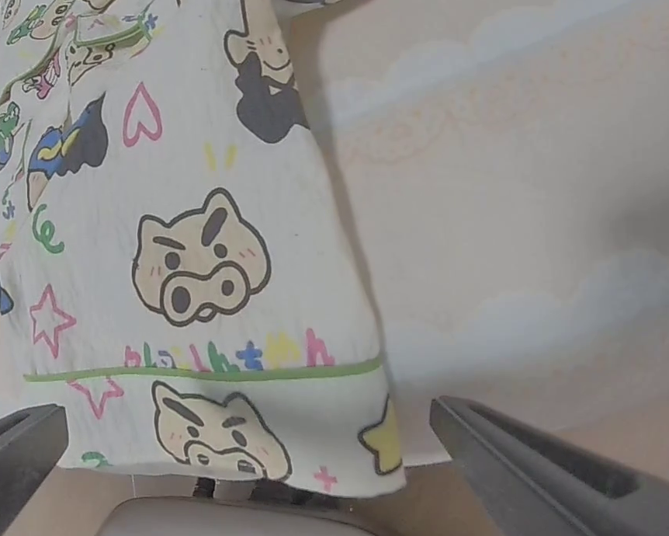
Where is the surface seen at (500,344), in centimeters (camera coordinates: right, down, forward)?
(4.2, 2.0, 10.2)

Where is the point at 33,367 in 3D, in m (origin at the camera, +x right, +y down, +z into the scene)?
(-0.125, 0.047, 0.141)

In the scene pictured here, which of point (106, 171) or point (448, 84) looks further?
point (106, 171)

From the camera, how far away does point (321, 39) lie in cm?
12.9

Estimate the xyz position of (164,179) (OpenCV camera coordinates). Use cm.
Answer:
(-5.6, -2.9, 12.4)

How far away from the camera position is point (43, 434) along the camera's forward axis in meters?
0.073

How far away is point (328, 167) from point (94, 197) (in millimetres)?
93

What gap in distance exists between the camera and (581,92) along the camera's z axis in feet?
0.322

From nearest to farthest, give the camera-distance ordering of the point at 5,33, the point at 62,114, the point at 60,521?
the point at 62,114 < the point at 5,33 < the point at 60,521

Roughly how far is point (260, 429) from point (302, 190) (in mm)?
72

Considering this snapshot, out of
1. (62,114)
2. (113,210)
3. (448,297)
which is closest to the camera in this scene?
(448,297)

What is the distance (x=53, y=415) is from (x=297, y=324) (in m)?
0.066

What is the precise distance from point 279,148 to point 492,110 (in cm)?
6.1

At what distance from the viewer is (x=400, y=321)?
107 millimetres

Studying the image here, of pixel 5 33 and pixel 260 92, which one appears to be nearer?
pixel 260 92

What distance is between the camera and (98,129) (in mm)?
135

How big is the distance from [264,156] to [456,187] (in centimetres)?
5.4

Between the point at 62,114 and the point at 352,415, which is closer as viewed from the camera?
the point at 352,415

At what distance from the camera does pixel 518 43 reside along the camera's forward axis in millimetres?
106

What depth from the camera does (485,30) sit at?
110 millimetres

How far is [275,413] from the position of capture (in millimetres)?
116

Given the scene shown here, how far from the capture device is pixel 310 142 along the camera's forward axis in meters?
0.110

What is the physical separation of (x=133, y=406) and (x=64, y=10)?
0.960 ft
